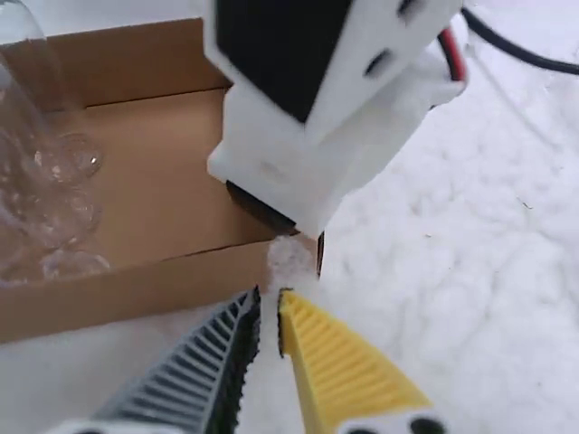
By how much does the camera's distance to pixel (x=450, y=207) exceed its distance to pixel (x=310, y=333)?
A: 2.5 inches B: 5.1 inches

B: 5.1 inches

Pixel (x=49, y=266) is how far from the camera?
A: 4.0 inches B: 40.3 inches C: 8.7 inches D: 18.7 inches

C: 8.7 inches

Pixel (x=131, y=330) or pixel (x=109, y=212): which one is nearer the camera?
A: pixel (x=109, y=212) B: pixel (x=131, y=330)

B: pixel (x=131, y=330)

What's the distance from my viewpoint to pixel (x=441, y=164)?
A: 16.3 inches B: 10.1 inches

B: 10.1 inches

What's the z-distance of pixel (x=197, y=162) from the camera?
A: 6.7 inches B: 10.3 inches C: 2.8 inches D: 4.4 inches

B: 10.3 inches

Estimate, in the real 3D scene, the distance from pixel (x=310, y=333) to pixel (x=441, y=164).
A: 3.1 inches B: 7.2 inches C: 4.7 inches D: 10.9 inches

B: 7.2 inches

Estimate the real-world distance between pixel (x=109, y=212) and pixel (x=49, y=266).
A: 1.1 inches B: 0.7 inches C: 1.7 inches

C: 1.7 inches

